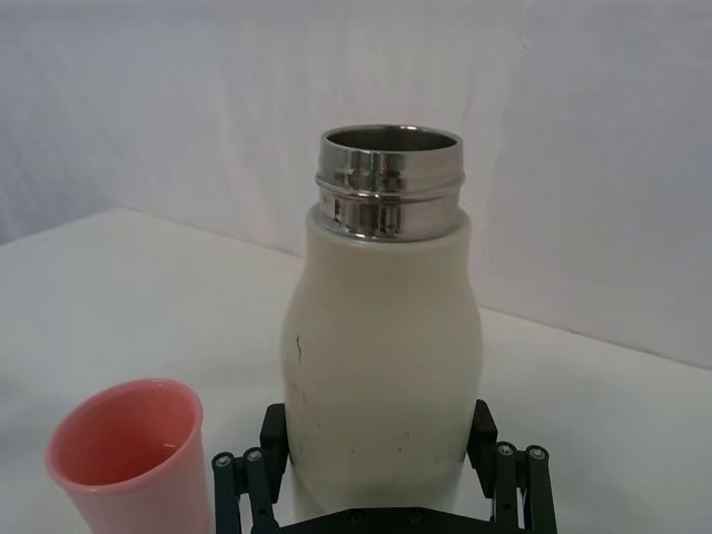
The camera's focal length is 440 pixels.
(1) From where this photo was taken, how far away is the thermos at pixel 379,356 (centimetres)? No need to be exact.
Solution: 12 centimetres.
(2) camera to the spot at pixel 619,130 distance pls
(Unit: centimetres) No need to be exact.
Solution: 33 centimetres.
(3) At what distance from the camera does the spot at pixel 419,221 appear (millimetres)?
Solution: 112 millimetres.
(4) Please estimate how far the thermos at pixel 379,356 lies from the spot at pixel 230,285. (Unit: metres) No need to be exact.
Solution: 0.41 metres.
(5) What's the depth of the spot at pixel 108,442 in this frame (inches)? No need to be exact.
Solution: 9 inches.
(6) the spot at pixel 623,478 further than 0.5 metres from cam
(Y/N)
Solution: N.
